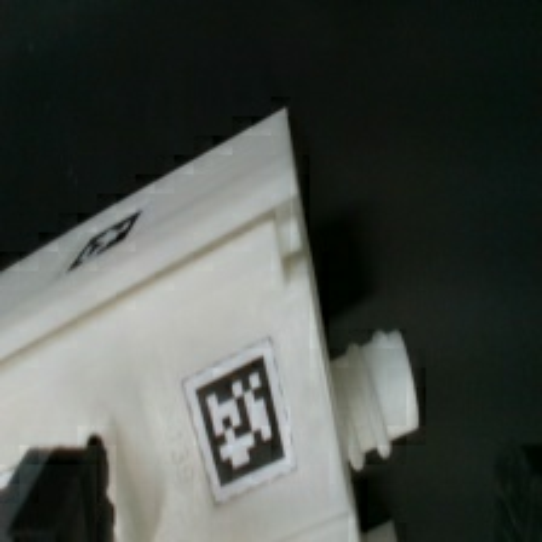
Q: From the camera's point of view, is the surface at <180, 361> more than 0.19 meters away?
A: No.
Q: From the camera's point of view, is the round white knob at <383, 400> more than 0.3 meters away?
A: No.
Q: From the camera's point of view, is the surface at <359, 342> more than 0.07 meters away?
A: Yes.
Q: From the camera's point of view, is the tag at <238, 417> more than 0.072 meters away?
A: Yes.
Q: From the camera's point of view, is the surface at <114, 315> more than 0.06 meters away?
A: Yes.
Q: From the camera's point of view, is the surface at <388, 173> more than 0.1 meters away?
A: Yes.
